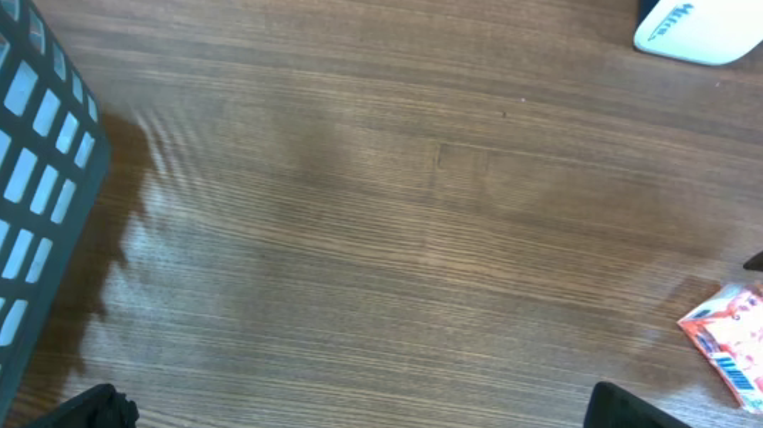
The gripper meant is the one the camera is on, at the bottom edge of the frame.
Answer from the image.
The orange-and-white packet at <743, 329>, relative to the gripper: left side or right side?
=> Right
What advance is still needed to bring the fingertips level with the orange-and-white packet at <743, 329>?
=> 0.169 m
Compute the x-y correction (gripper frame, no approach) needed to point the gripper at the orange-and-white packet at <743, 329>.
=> 0.248 m right, 0.104 m down
